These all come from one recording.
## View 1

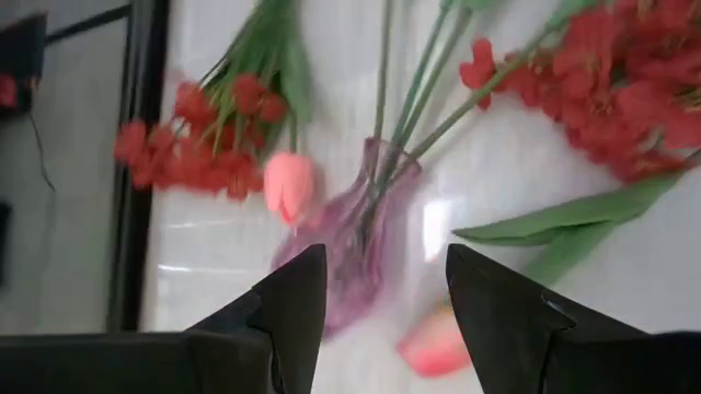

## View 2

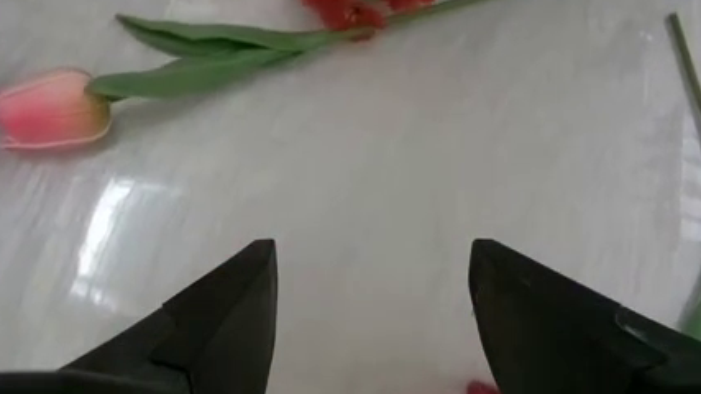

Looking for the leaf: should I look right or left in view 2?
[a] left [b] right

[a] left

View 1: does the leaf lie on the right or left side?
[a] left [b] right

[b] right

